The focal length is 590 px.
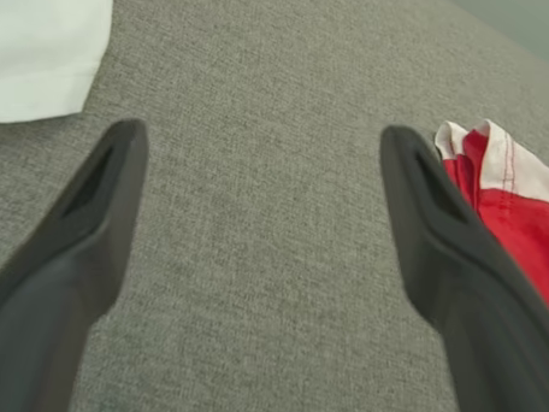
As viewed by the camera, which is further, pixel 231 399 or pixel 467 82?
pixel 467 82

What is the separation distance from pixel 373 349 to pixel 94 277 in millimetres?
134

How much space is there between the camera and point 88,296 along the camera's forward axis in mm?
81

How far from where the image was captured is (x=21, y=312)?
2.81 inches

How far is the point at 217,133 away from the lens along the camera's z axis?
0.20 metres

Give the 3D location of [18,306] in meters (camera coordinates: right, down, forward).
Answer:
(-0.031, 0.012, 0.072)

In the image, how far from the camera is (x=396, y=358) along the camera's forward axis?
0.664 feet

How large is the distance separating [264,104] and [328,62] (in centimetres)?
5.5

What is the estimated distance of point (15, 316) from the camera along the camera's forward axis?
7.1cm

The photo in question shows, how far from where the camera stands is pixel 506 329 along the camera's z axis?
0.07 meters

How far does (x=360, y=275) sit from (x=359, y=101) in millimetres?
87

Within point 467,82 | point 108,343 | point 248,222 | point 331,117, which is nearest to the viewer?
point 108,343

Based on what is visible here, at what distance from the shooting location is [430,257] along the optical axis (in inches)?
3.40

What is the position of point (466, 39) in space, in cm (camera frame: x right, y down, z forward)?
(12.3, -10.6, 37.1)

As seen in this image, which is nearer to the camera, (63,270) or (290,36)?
(63,270)

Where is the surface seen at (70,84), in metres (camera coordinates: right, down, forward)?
(-0.060, -0.035, 0.167)

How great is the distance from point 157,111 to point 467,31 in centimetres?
26.4

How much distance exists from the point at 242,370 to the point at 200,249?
3.6 centimetres

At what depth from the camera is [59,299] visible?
0.246 feet

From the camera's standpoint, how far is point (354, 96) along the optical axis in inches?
10.27

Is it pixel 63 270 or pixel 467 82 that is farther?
pixel 467 82

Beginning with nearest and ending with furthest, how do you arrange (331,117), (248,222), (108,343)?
(108,343) < (248,222) < (331,117)

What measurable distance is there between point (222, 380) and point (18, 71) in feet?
0.34
